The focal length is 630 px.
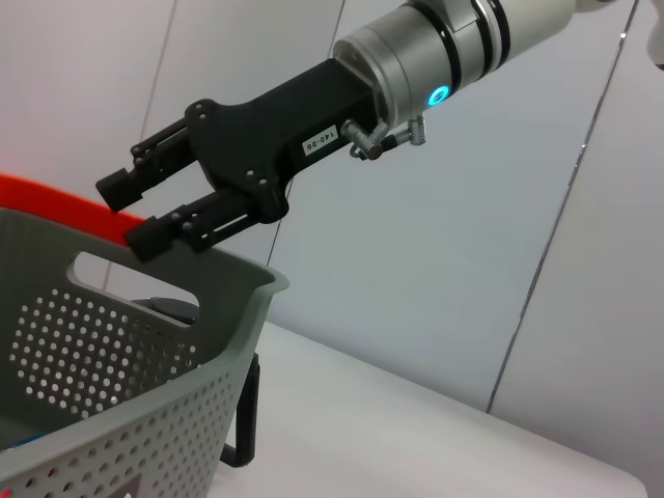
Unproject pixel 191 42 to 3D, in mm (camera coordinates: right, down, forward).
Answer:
(-142, -224, 678)

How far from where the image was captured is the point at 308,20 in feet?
3.002

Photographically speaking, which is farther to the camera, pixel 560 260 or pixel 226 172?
pixel 560 260

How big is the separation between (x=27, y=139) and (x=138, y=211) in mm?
188

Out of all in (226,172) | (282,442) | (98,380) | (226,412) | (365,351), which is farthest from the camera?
(365,351)

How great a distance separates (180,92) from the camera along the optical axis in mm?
687

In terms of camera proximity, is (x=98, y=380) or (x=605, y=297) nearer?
(x=98, y=380)

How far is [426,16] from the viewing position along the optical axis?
34.2 centimetres

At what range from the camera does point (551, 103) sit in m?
0.867

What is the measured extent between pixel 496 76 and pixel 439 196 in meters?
0.182

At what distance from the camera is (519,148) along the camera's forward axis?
2.893 feet

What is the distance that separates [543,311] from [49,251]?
0.655 metres

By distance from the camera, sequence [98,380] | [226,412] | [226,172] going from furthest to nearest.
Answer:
[98,380] → [226,412] → [226,172]

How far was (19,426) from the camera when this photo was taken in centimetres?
48.3

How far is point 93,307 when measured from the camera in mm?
471

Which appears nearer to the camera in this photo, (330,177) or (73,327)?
(73,327)

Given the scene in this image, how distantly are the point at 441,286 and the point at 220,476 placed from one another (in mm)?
497

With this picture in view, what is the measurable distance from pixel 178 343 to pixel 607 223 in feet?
2.076

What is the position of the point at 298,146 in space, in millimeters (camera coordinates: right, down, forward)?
(-15, -58, 344)

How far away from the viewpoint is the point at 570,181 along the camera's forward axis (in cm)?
86.6

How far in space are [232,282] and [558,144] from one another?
59.9cm

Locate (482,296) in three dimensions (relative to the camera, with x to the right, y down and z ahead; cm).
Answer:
(22.6, 6.3, 90.6)

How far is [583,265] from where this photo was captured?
2.830 feet
